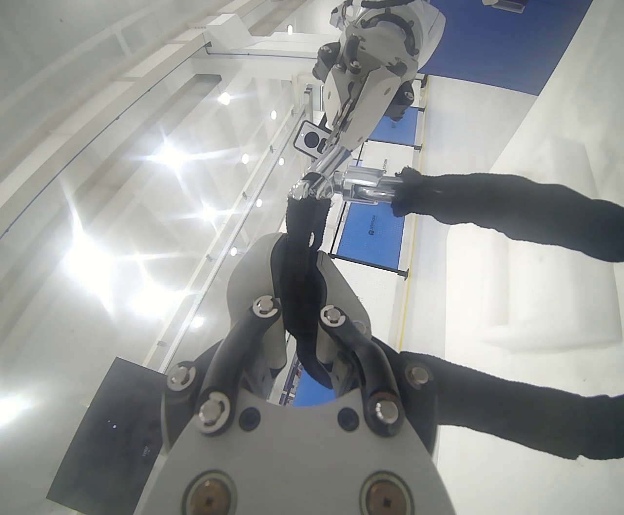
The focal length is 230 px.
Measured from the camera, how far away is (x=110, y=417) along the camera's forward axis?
2.48 metres

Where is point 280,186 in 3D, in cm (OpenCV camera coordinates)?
(-51.3, -164.2, 538.9)

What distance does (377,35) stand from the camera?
185 mm

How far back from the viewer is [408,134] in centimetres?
408.3

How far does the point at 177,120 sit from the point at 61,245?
8.947 ft

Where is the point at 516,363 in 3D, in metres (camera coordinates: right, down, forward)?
(0.291, 0.144, 0.299)

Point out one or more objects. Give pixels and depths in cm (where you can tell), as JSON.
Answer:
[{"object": "lock", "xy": [363, 189], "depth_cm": 11.3}, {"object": "black-sleeved cable", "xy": [512, 205]}]

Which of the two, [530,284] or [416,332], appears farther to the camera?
[416,332]

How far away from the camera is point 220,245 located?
14.275 feet

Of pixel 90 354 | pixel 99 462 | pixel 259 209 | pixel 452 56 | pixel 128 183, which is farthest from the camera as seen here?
pixel 259 209

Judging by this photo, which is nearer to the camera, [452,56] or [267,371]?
[267,371]

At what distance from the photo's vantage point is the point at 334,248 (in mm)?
3582

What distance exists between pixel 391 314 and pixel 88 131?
5.46 m

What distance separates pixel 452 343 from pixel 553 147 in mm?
397

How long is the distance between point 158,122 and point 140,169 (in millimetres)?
1027

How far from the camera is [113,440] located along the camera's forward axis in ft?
7.99

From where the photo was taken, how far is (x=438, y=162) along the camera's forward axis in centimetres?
307.4

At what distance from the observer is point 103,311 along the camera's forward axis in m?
3.27
